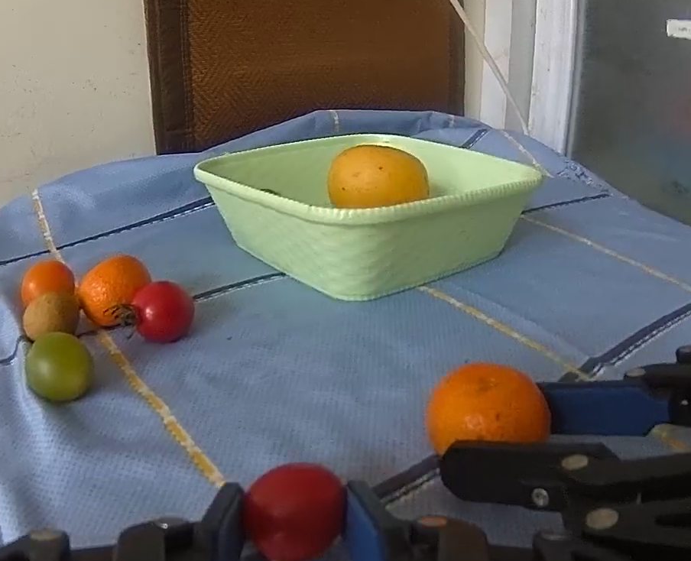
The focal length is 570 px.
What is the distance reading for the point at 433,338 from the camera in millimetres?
257

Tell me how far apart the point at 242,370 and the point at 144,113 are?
13.46 inches

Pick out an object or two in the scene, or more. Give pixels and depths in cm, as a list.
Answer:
- brown fruit (51, 314): 23.6 cm
- large yellow-orange fruit (377, 176): 33.0 cm
- green tomato (59, 366): 20.0 cm
- green bowl (368, 251): 26.7 cm
- red tomato (293, 520): 12.6 cm
- brown chair (303, 7): 50.7 cm

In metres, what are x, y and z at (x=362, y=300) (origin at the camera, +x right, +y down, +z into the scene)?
(0.009, 0.010, 0.288)

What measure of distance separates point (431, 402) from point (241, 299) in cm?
13.8

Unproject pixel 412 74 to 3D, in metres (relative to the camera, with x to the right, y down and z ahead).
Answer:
(0.077, -0.235, 0.615)

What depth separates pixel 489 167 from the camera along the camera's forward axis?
0.369 m

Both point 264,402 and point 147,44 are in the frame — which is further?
point 147,44

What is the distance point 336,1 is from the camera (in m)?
0.523

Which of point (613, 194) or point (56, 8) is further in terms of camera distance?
point (613, 194)

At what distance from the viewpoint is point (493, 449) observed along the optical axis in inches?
5.92

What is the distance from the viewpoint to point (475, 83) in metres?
0.690

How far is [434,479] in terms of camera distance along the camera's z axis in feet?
0.583

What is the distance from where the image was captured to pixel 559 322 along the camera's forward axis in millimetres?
276

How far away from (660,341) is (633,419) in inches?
4.97

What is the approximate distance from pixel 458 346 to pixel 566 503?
0.419 feet

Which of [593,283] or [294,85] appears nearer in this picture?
[593,283]

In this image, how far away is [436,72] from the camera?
25.03 inches
